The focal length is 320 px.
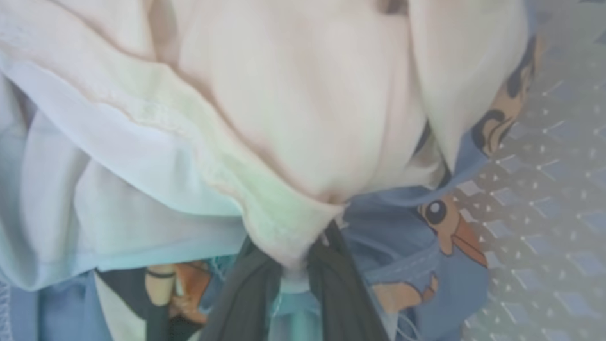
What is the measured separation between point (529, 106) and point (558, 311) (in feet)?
0.352

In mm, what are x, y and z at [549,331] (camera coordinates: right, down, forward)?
(128, 83, 165)

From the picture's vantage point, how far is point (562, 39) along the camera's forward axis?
0.134 meters

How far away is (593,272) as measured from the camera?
0.163m

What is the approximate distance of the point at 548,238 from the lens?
0.156 m

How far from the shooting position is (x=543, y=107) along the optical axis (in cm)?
14.4

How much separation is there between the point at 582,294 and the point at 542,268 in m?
0.031

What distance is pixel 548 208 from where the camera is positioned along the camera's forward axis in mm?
154

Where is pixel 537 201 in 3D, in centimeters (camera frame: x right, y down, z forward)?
(11.4, 1.5, 15.3)

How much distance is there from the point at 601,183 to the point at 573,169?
1.9cm

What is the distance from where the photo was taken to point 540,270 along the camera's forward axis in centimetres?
15.9

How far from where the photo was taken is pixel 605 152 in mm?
152

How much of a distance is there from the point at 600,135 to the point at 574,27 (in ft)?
0.186

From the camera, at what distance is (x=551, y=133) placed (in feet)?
0.483
